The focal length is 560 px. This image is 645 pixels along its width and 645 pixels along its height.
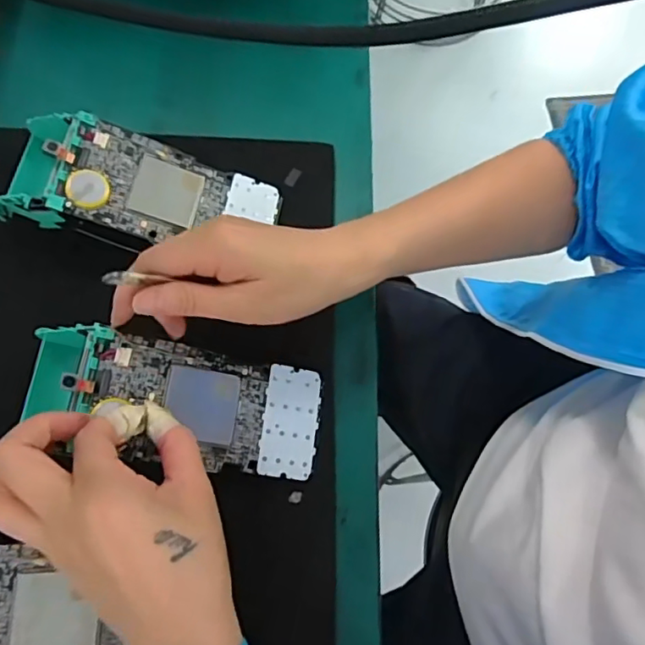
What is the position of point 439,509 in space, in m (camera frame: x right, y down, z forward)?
(0.125, 0.200, 0.603)

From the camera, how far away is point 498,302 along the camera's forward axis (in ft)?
1.711

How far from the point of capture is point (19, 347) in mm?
365

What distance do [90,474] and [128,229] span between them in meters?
0.165

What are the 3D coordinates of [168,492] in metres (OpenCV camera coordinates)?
(-0.070, 0.077, 0.257)

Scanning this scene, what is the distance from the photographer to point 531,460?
38.8 centimetres

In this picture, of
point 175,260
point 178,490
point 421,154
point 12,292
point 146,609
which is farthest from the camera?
point 421,154

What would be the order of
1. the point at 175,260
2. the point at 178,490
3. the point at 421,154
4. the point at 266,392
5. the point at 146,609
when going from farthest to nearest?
the point at 421,154 > the point at 266,392 > the point at 175,260 > the point at 178,490 > the point at 146,609

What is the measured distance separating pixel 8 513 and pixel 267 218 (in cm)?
23.0

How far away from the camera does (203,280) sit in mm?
294

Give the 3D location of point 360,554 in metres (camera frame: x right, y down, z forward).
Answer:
(0.022, 0.137, 0.334)

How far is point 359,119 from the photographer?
1.471 ft

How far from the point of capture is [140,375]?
31.0 centimetres

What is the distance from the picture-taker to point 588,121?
35.2cm

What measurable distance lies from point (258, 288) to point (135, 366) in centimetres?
8.4

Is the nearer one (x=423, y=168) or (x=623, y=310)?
(x=623, y=310)

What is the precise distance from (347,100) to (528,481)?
1.038ft

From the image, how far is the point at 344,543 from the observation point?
1.096 ft

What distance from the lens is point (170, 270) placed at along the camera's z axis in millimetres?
289

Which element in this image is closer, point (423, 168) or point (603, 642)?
point (603, 642)

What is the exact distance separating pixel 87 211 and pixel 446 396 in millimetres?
445

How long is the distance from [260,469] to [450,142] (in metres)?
1.347

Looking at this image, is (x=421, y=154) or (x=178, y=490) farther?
(x=421, y=154)
